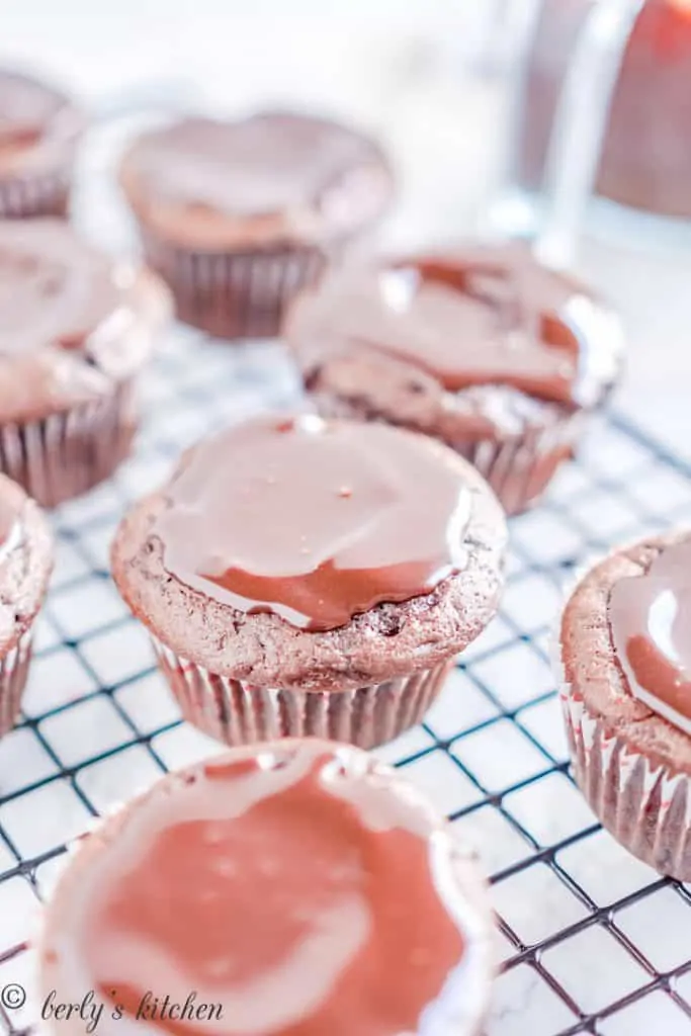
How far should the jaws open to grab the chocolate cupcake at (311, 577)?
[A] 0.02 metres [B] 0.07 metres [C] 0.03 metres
[B] 0.07 metres
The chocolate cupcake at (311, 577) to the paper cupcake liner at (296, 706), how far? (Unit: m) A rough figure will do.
0.03 metres
